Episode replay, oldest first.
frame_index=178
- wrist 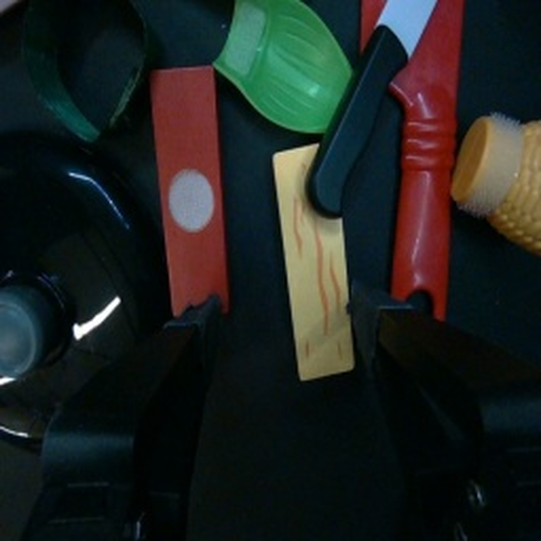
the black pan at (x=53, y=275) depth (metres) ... 0.132
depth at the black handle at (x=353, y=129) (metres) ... 0.124
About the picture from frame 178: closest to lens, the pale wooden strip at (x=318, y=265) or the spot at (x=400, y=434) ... spot at (x=400, y=434)
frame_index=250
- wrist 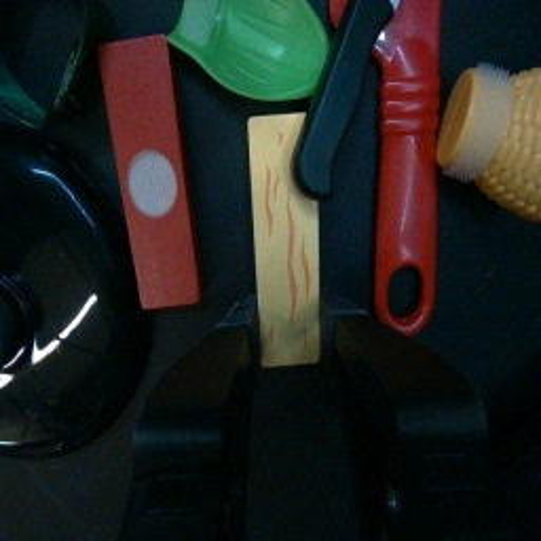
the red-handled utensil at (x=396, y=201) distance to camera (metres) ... 0.123
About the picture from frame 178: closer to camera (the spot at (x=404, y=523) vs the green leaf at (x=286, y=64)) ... green leaf at (x=286, y=64)
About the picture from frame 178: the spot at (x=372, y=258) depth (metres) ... 0.149
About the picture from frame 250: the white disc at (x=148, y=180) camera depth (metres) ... 0.121
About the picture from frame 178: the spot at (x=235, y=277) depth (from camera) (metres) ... 0.151
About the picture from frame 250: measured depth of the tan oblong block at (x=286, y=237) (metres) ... 0.124
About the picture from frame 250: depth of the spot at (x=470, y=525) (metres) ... 0.062
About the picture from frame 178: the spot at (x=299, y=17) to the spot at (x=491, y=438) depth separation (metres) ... 0.053
